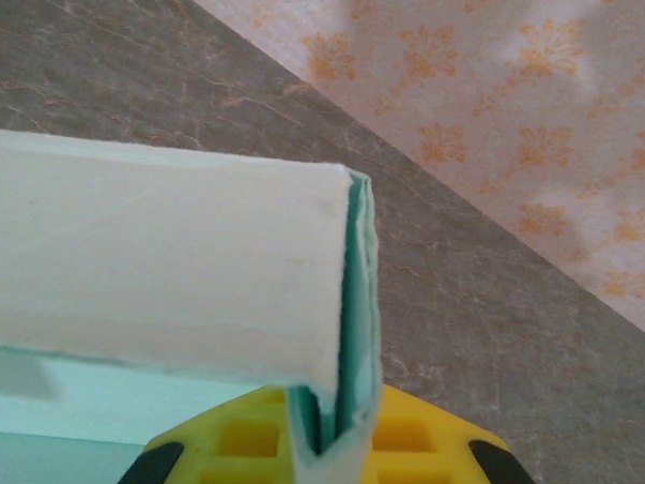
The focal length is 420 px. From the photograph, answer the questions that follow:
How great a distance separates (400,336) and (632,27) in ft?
0.95

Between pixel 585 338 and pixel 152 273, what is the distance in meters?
0.52

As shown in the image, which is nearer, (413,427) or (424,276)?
(413,427)

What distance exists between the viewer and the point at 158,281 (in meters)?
0.07

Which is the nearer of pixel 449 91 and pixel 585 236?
pixel 449 91

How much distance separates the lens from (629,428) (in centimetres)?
43.0

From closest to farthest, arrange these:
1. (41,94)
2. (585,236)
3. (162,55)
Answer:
(41,94)
(162,55)
(585,236)

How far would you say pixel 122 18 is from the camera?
336mm

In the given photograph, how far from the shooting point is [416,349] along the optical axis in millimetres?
337

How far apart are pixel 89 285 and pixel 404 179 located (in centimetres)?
38.8

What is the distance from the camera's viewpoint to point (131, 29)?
1.103ft

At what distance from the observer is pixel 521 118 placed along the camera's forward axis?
38.0 cm

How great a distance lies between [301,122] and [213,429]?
1.149ft

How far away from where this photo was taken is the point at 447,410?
12.83 inches

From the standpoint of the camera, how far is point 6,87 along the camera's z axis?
265 mm

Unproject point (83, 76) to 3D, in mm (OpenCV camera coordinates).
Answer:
(-171, -119, 296)

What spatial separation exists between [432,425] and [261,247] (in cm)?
4.1

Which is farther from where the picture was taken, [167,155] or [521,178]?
[521,178]

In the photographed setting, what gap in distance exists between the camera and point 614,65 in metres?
0.33

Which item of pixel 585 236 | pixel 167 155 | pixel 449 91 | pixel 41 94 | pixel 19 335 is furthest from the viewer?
pixel 585 236

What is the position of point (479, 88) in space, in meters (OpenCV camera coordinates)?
(0.141, -0.138, 0.371)

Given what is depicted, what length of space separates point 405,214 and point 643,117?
0.699 feet

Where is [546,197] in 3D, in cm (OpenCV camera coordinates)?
(23.4, -4.7, 43.5)
